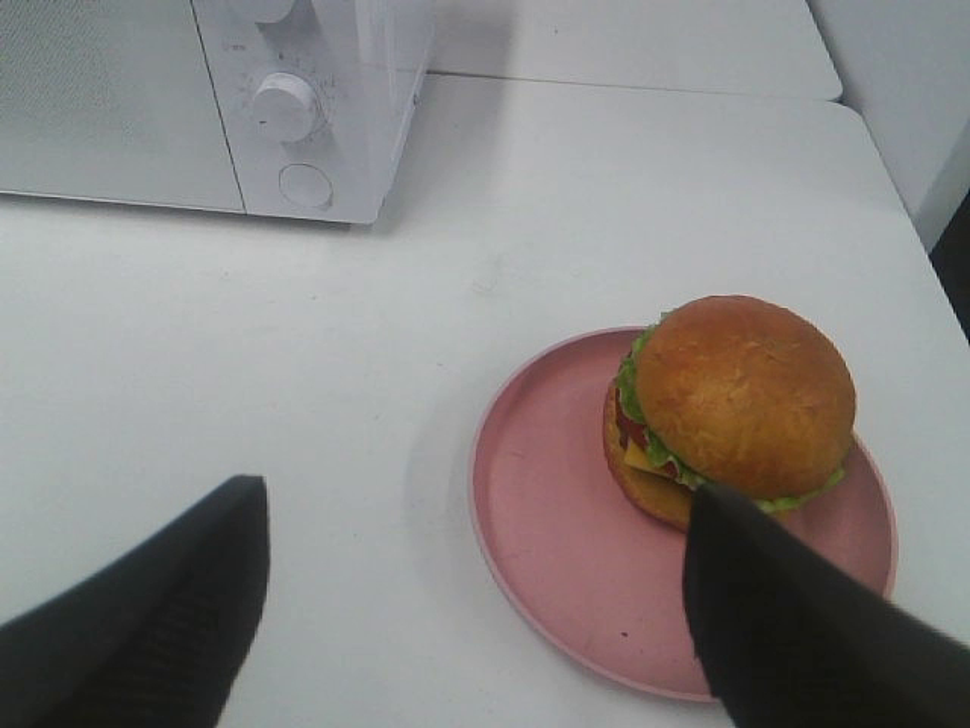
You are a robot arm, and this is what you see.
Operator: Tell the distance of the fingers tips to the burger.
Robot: Close to 23.6 centimetres.
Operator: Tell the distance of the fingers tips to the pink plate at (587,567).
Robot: Close to 26.6 centimetres.
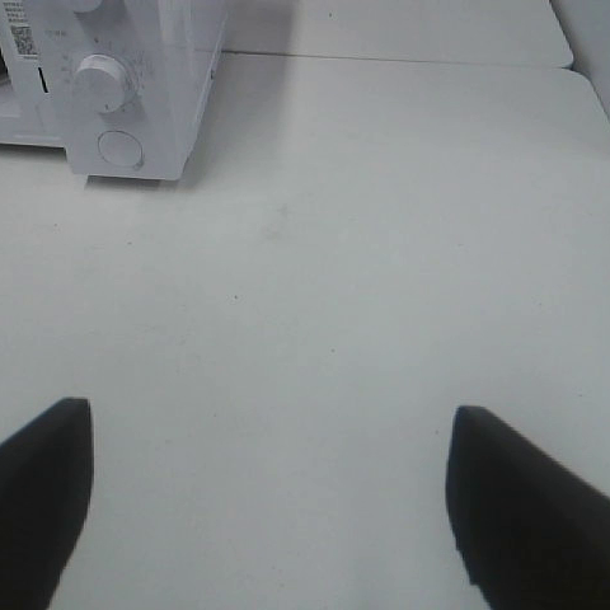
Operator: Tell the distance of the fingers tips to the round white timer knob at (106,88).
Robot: Close to 38.8 centimetres.
